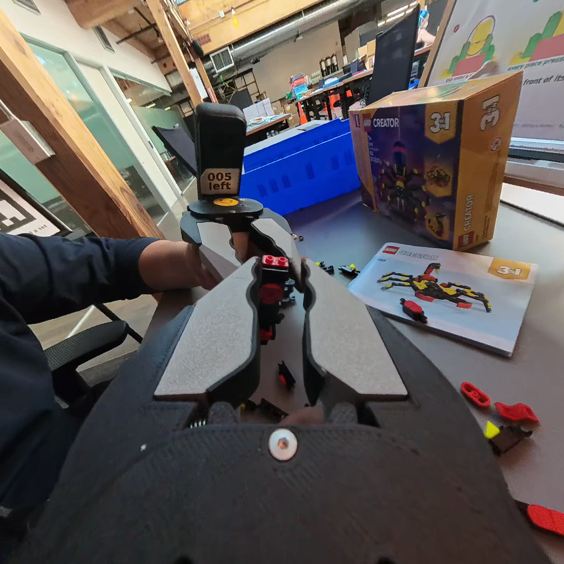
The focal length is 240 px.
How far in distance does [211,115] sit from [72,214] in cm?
357.6

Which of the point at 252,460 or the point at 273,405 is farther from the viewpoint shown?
the point at 273,405

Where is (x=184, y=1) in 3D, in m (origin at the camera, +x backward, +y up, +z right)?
(-4.654, 5.520, -1.915)

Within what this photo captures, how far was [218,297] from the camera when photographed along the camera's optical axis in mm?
99

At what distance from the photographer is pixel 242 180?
16.71 inches

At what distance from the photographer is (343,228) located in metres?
0.366

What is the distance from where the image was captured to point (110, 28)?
4299mm

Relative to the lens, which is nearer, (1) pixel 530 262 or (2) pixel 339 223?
(1) pixel 530 262

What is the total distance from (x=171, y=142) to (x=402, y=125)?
1079 mm

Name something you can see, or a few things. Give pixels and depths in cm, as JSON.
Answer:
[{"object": "red round plate", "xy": [270, 293], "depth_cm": 14.3}, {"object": "blue bin", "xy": [299, 171], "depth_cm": 42.4}, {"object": "instruction booklet", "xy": [442, 299], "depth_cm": 20.9}]

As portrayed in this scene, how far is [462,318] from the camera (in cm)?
18.9

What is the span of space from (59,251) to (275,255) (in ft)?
1.195

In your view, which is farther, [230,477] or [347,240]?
[347,240]

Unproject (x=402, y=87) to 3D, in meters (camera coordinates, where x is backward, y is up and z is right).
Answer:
(-1.177, 0.970, 0.600)

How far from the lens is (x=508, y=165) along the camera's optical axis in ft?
0.681

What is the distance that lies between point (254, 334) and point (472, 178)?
0.777 feet

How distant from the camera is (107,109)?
3.618 metres

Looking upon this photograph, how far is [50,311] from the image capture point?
1.161 feet
